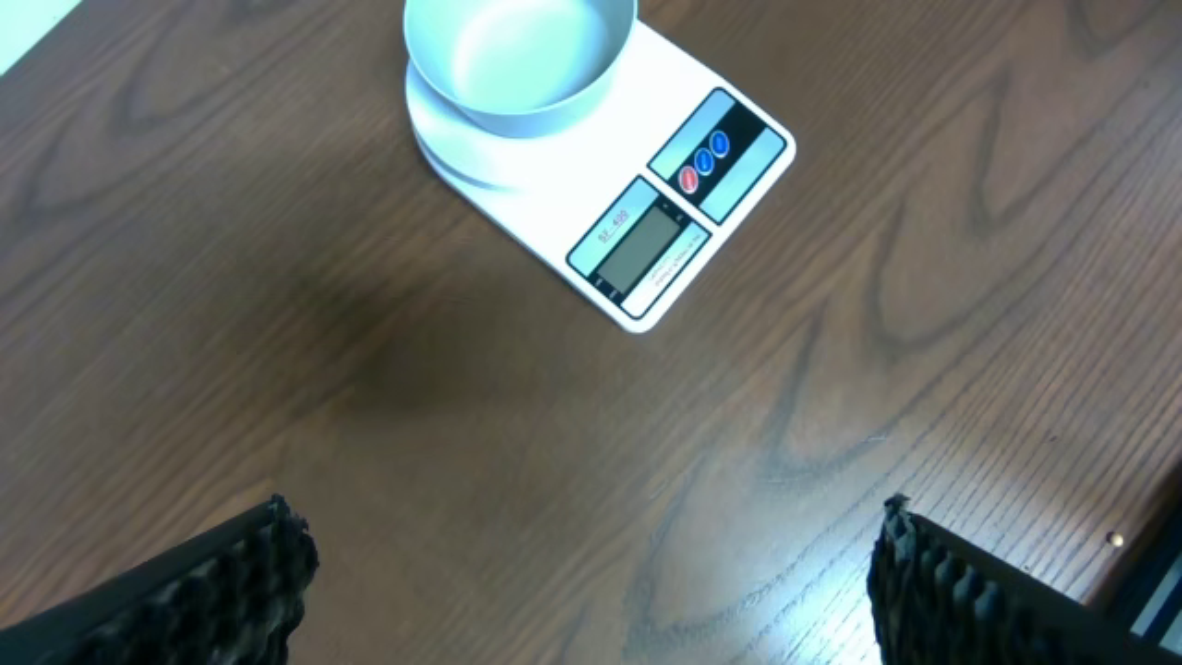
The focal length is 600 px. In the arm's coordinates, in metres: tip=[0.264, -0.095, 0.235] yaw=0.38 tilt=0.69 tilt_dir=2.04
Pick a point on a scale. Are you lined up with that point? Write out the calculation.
Scale: pixel (621, 194)
Where the gripper would land if it went straight down: (626, 497)
Offset right in the image ≈ -0.002 m
Offset up in the image ≈ 0.168 m
Image right, in the arm's axes = (cos(yaw), sin(yaw)) = (cos(0.38), sin(0.38)) = (0.929, 0.371)
Image up, in the arm's axes = (-sin(yaw), cos(yaw)) = (-0.371, 0.929)
Move = offset right × image right + offset up × image up = -0.002 × (0.929, 0.371) + 0.168 × (-0.371, 0.929) = (-0.064, 0.155) m
New position = tip + move = (0.264, -0.095) + (-0.064, 0.155) = (0.200, 0.060) m
Length of the move = √((-0.064)² + 0.155²) = 0.168 m
Lined up (within 0.02 m)? 0.168 ≥ 0.02, so no
